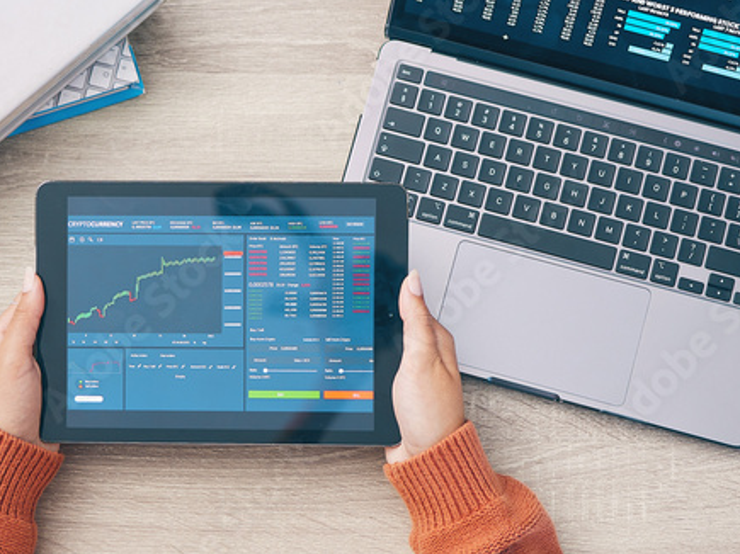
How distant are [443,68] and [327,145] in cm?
13

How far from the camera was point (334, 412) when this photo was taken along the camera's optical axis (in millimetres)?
890

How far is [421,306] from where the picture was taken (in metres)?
0.89

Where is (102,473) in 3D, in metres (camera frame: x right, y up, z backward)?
(-0.25, -0.18, -0.91)

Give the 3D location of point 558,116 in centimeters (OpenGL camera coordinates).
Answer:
(18, 15, -95)

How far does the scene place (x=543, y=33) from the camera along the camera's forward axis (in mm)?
934

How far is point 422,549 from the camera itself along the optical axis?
0.89 metres

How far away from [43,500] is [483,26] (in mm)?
602

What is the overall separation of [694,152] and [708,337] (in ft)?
0.57

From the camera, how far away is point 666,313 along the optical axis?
0.94m

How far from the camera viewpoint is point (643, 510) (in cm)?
95

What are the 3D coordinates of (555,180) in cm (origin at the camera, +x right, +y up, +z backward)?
(17, 9, -95)

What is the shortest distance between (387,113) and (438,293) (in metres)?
0.18

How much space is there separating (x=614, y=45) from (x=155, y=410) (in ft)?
1.76

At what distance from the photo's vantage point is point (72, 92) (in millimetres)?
922

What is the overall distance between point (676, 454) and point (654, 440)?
0.02 metres

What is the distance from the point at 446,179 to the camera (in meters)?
0.94

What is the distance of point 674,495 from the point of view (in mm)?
948
